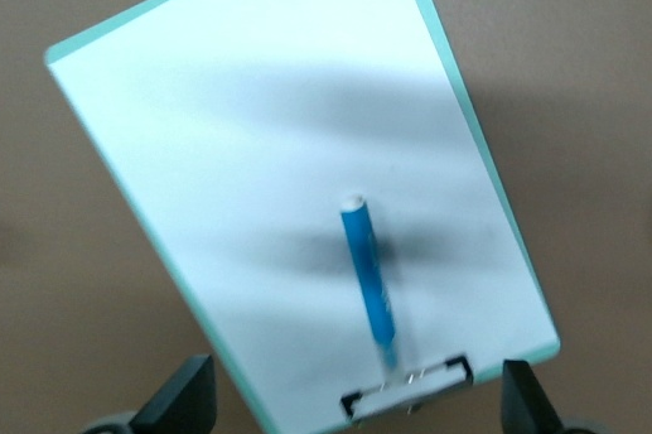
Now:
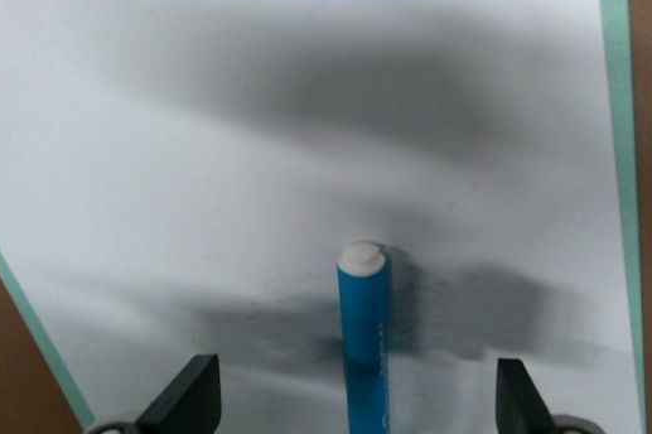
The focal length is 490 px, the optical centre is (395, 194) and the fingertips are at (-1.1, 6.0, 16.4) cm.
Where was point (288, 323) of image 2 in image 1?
[319, 252]
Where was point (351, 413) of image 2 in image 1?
[363, 295]
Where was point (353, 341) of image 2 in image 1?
[356, 250]
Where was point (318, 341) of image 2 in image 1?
[338, 259]
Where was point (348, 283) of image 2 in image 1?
[347, 217]
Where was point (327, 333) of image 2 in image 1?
[342, 254]
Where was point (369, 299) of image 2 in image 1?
[360, 225]
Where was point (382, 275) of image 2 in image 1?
[363, 209]
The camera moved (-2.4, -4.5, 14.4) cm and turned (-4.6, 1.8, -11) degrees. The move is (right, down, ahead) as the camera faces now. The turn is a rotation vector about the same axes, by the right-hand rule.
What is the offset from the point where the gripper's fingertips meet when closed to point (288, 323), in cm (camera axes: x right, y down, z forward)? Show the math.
Same point in image 1: (319, 252)
Lens distortion: small
Corrected for the turn = (319, 252) rotated by (4.6, -1.8, 11) degrees = (298, 196)
Disparity in y = 196 - 323 = -127 px
Pixels from centre = 196 - 194 = 2 px
Depth = (focal length * move down - pixels from centre * move ahead) / disparity = (490 * (-4.5) - 2 * 14.4) / (-127) = (-2205 - 28.8) / (-127) = -2233.8 / (-127) = 17.6 cm
Right of the camera = (x - centre x) * depth / focal length = (288 - 395) * 17.6 / 490 = -3.8 cm
Down from the camera = (y - centre y) * depth / focal length = (323 - 194) * 17.6 / 490 = 4.6 cm
From the fingertips = (right, down, depth) - fingertips = (-3.8, 4.6, 17.6) - (-1.1, 6.0, 16.4) = (-2.7, -1.4, 1.2) cm
Between the fingers? maybe
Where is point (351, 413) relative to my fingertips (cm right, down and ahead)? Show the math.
Same point in image 1: (363, 295)
Lens distortion: small
Corrected for the turn = (363, 295) rotated by (4.6, -1.8, 11) degrees = (333, 246)
Disparity in y = 246 - 413 = -167 px
Pixels from centre = 246 - 194 = 52 px
Depth = (focal length * move down - pixels from centre * move ahead) / disparity = (490 * (-4.5) - 52 * 14.4) / (-167) = (-2205 - 748.8) / (-167) = -2953.8 / (-167) = 17.7 cm
Right of the camera = (x - centre x) * depth / focal length = (351 - 395) * 17.7 / 490 = -1.6 cm
Down from the camera = (y - centre y) * depth / focal length = (413 - 194) * 17.7 / 490 = 7.9 cm
From the fingertips = (right, down, depth) - fingertips = (-1.6, 7.9, 17.7) - (-1.1, 6.0, 16.4) = (-0.5, 1.9, 1.3) cm
Between the fingers? no
